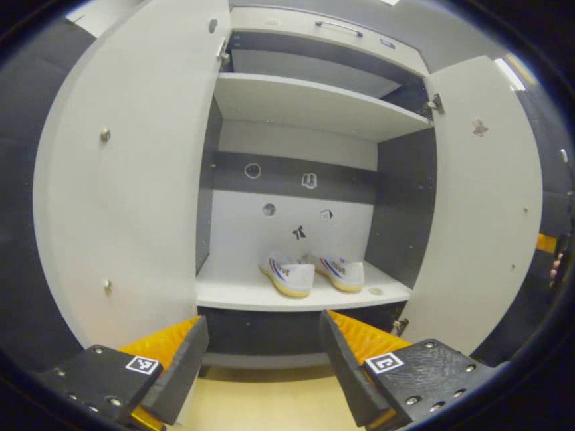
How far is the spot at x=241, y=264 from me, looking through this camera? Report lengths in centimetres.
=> 55.9
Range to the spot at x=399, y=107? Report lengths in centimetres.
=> 36.3
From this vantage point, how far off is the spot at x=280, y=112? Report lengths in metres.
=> 0.482
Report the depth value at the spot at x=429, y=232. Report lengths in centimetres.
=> 42.4
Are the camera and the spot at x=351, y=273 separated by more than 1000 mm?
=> no
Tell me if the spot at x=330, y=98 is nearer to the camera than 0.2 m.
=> no
